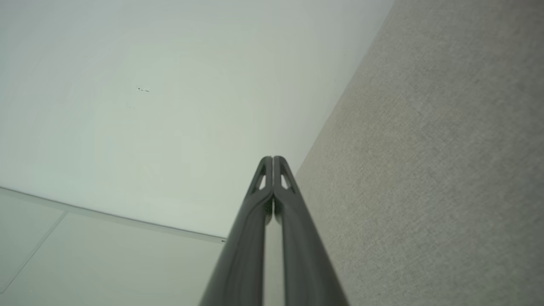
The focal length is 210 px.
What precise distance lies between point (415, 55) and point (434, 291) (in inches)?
9.33

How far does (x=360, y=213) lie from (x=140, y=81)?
699mm

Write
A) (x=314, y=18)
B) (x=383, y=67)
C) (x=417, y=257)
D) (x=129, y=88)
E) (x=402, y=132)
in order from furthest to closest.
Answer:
(x=129, y=88) > (x=314, y=18) > (x=383, y=67) > (x=402, y=132) > (x=417, y=257)

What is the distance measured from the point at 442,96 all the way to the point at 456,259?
0.444 ft

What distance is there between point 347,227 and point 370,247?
4.5cm

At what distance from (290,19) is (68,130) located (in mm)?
865

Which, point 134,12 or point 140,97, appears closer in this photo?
point 134,12

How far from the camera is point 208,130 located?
2.326 ft

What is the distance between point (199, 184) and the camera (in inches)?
33.67

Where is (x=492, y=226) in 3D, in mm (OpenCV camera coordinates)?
(144, 50, 126)

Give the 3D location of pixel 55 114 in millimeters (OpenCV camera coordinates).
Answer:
(-762, -127, 700)

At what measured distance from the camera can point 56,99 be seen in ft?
2.189

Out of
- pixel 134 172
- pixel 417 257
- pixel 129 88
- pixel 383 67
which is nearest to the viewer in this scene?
pixel 417 257

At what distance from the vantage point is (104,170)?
32.69 inches

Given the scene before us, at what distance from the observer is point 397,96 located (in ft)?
0.790

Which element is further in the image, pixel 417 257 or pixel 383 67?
pixel 383 67

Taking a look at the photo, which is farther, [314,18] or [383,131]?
[314,18]

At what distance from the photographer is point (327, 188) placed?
0.340 m

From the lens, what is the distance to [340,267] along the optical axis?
25.0 cm

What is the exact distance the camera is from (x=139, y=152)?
777 mm

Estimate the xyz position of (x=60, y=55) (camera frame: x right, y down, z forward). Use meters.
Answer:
(-0.639, -0.287, 0.593)

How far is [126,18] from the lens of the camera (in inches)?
21.15

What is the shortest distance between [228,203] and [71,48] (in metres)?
0.748
